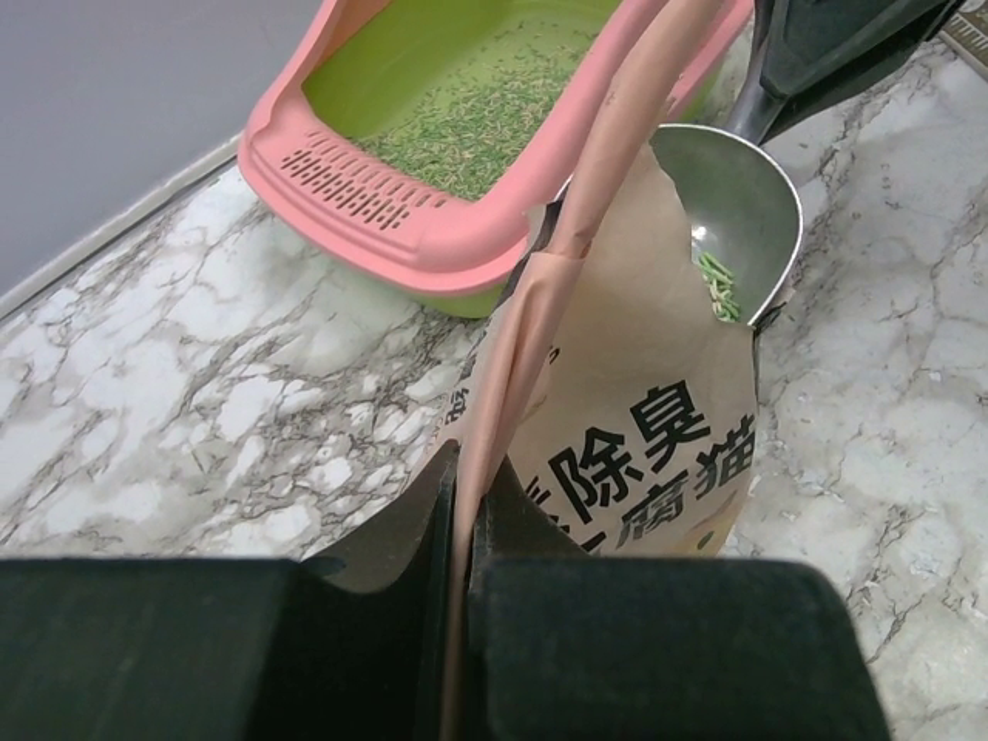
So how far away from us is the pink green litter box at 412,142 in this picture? 53.5cm.
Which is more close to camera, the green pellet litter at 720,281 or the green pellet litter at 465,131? The green pellet litter at 720,281.
